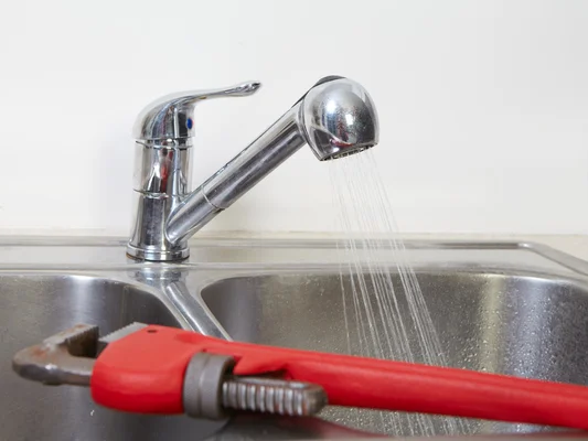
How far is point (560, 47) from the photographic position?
103cm

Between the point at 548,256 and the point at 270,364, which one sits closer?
the point at 270,364

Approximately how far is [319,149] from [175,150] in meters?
0.19

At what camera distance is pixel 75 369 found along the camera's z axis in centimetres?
43

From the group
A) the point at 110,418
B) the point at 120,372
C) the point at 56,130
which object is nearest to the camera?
the point at 120,372

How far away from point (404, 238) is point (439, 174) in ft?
0.32

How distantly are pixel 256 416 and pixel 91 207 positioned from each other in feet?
1.92

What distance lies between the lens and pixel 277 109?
0.96 m

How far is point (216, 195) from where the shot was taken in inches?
30.5

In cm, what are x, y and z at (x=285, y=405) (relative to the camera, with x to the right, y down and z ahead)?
(0, 9, 39)

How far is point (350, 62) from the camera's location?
98cm

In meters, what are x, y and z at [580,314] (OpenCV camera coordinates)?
(0.30, 0.10, 0.82)

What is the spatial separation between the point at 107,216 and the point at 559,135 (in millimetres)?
587

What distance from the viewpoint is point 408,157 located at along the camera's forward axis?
3.30ft

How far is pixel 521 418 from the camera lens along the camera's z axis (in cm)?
42

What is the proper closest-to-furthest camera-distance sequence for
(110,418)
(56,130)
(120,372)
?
(120,372) < (110,418) < (56,130)

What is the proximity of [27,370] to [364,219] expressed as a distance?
0.57 metres

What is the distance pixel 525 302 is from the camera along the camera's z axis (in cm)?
87

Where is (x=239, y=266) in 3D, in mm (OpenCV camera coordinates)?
(-57, 48, 841)

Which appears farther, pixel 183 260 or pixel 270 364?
pixel 183 260

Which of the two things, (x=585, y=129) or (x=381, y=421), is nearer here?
(x=381, y=421)

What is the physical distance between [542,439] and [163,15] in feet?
2.25

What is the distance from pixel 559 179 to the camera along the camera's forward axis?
105 centimetres
